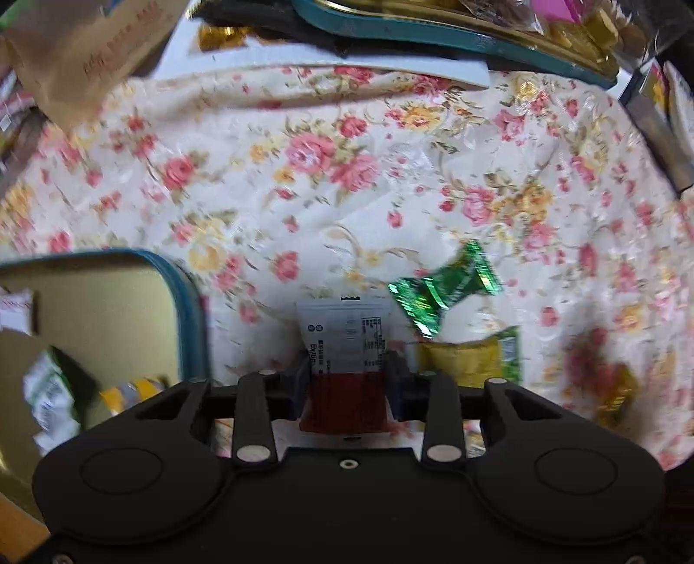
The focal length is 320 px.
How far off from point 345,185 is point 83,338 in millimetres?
192

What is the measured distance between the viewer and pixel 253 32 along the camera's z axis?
170 mm

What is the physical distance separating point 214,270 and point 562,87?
0.271 metres

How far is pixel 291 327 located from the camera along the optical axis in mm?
166

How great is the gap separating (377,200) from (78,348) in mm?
212

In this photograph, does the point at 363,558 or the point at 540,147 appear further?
the point at 540,147

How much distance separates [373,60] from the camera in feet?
0.539

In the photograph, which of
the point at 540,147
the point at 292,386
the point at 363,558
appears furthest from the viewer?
the point at 540,147

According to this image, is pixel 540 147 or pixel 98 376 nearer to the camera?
pixel 98 376

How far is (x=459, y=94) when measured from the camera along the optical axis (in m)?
0.179

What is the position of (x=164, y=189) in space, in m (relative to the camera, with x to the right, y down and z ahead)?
(-0.112, -0.056, 0.166)

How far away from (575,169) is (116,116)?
0.310 metres

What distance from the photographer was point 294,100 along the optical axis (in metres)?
0.172

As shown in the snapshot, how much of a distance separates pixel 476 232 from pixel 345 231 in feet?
0.247

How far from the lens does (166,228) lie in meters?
0.165

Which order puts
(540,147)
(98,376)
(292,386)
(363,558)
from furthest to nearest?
(540,147), (98,376), (292,386), (363,558)

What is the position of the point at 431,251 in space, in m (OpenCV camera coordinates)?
(0.045, -0.017, 0.173)

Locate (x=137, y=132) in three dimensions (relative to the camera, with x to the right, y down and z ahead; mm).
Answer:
(-131, -92, 152)

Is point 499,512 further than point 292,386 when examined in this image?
No

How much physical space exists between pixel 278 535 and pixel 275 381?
64 mm

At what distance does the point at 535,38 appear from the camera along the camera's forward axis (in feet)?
0.484

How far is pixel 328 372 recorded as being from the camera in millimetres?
144

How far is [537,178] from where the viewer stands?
18.1 centimetres
